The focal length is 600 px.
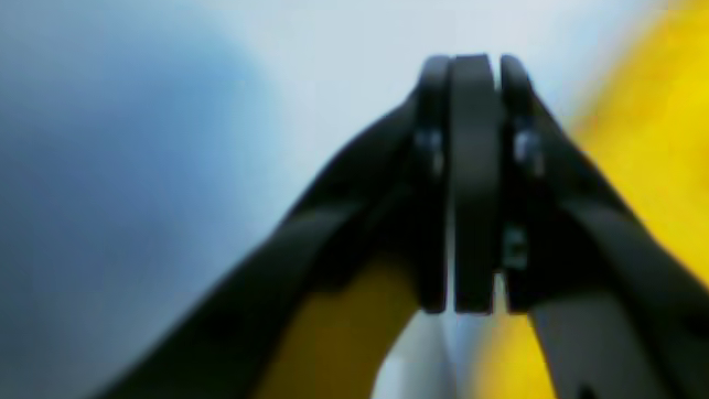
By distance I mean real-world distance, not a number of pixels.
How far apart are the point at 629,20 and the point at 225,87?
0.14 metres

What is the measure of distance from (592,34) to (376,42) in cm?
7.7

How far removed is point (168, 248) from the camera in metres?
0.22

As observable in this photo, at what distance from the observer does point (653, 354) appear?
0.06 m

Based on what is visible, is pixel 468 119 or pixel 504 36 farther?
pixel 504 36

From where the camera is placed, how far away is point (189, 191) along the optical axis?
0.723ft

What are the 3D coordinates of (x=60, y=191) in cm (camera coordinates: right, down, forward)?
(-9.9, -0.4, 22.9)

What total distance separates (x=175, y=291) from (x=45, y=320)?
0.04 metres

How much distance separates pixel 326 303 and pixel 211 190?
152 millimetres

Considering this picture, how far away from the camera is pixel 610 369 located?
0.228ft

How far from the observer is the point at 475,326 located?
0.672 ft

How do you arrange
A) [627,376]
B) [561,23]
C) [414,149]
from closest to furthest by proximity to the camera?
[627,376]
[414,149]
[561,23]

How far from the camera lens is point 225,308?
0.07 metres

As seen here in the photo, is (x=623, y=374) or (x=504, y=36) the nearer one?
(x=623, y=374)

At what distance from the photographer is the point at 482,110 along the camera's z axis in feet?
0.32

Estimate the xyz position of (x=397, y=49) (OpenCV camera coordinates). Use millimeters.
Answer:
(15, -53, 210)

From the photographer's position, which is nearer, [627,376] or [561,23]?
[627,376]

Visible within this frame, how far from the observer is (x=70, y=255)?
226mm

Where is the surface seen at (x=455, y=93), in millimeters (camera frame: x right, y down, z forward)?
(18, -19, 102)

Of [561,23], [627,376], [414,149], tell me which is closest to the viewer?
[627,376]

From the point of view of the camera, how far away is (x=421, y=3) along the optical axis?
0.21 meters

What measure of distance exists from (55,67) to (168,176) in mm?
59

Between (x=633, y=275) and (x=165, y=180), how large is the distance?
7.22 inches
